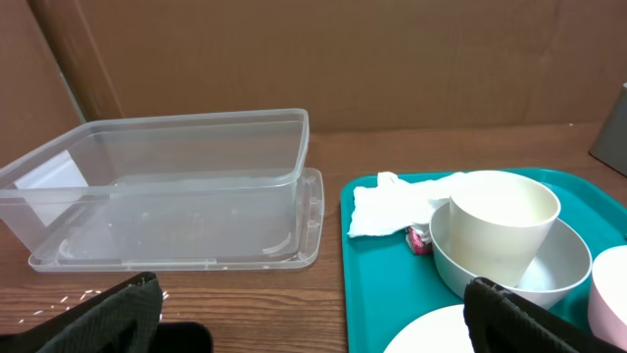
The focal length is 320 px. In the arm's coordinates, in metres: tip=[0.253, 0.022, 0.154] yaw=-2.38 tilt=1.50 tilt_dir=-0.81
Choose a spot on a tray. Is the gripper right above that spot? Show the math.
Tray: at (395, 287)
Going straight down, the gripper lands: below the image
Error right in the image ≈ 0.065 m
Error up in the image ≈ 0.135 m
Image right, in the arm's axes = (cos(yaw), sin(yaw)) = (cos(-2.38), sin(-2.38)) = (-0.724, -0.690)
Image up, in the arm's axes = (-sin(yaw), cos(yaw)) = (0.690, -0.724)
Move = error right × image right + error up × image up = 0.065 × (-0.724, -0.690) + 0.135 × (0.690, -0.724) = (0.046, -0.143) m
New position = tip + move = (0.253, 0.022) + (0.046, -0.143) = (0.299, -0.121) m
Distance to move = √(0.046² + (-0.143)²) = 0.150 m
Lined up (within 0.02 m)? 0.150 ≥ 0.02, so no
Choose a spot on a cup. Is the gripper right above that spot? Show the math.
Cup: at (506, 207)
Going straight down, the gripper lands: below the image
Error right in the image ≈ 0.155 m
Error up in the image ≈ 0.149 m
Image right, in the arm's axes = (cos(yaw), sin(yaw)) = (cos(-2.38), sin(-2.38)) = (-0.724, -0.690)
Image up, in the arm's axes = (-sin(yaw), cos(yaw)) = (0.690, -0.724)
Move = error right × image right + error up × image up = 0.155 × (-0.724, -0.690) + 0.149 × (0.690, -0.724) = (-0.009, -0.215) m
New position = tip + move = (0.253, 0.022) + (-0.009, -0.215) = (0.244, -0.193) m
Distance to move = √((-0.009)² + (-0.215)²) = 0.215 m
Lined up (within 0.02 m)? 0.215 ≥ 0.02, so no
